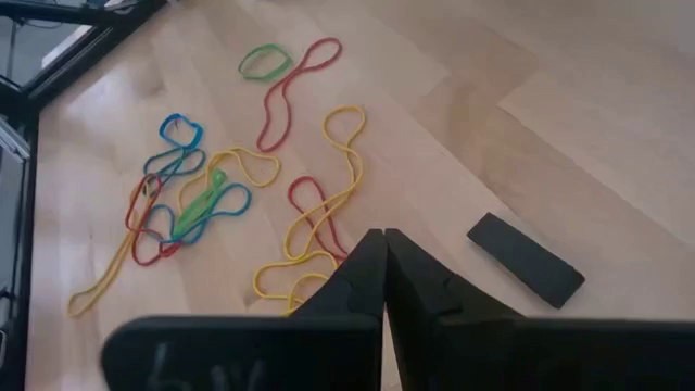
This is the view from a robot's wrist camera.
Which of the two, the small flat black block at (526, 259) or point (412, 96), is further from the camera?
point (412, 96)

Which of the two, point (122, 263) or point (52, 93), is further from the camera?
point (52, 93)

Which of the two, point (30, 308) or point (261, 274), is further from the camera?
point (30, 308)

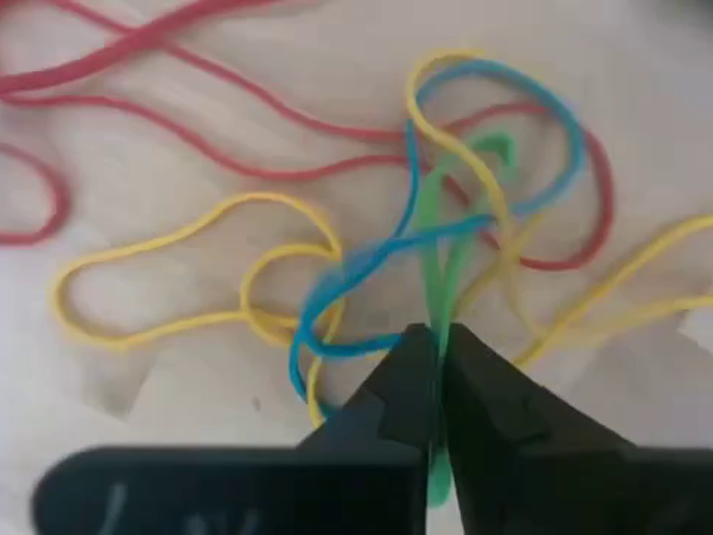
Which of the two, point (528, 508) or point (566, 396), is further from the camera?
point (566, 396)

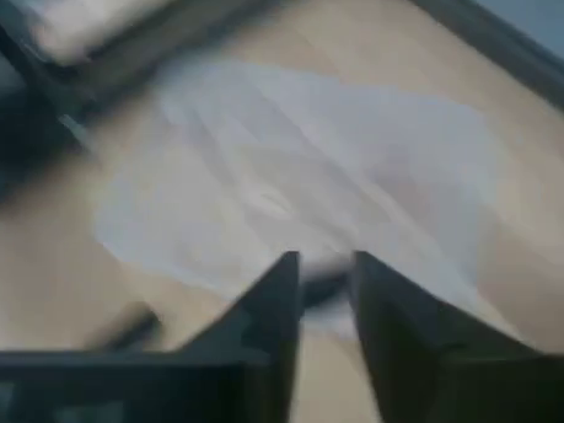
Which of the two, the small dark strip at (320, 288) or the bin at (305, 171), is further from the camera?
bin

